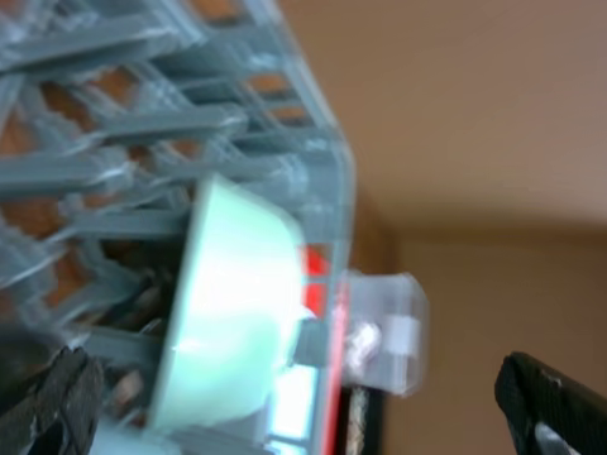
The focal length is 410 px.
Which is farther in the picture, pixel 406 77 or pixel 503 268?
pixel 503 268

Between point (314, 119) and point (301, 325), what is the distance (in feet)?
0.480

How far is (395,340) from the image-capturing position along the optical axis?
1.995ft

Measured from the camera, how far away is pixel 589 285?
0.981m

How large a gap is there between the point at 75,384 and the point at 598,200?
87.4 centimetres

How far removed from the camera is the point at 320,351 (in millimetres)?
291

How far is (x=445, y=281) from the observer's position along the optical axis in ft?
3.695

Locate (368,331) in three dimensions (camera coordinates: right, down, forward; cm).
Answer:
(10.1, 16.3, 64.0)

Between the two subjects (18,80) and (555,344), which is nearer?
(18,80)

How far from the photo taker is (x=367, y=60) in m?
0.432

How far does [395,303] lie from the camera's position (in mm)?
621

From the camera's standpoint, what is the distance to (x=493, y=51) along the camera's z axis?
0.402m

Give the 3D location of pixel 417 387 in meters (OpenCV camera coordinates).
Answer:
(0.306, 0.428, 1.093)

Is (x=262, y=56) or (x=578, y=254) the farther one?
(x=578, y=254)

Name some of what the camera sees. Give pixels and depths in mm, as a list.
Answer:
- green bowl (224,315): 151 mm

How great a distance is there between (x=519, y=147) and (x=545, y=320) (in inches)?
24.37

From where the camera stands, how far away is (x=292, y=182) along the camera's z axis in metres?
0.339

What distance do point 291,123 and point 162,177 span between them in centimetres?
9.2
